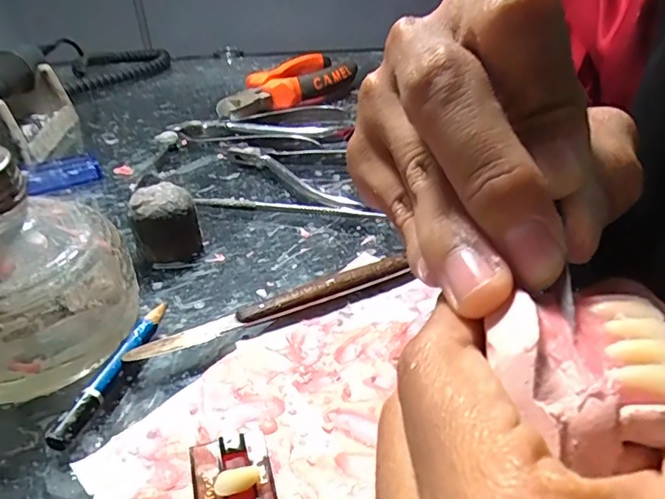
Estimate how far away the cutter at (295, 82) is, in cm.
41.7
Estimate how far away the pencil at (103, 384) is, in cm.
18.1
